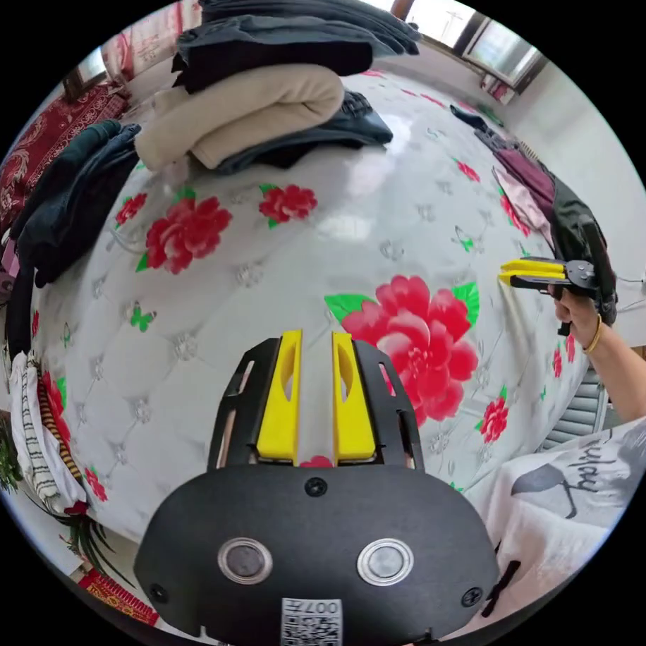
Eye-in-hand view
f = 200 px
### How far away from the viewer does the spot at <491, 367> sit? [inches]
About 9.1in.

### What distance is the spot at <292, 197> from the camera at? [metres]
Maybe 0.249m.

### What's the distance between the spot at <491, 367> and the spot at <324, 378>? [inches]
That's roughly 10.0in.

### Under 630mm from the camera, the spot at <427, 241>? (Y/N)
Y

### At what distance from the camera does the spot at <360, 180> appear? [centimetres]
26.8cm from the camera.

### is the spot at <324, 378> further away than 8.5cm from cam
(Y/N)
Y

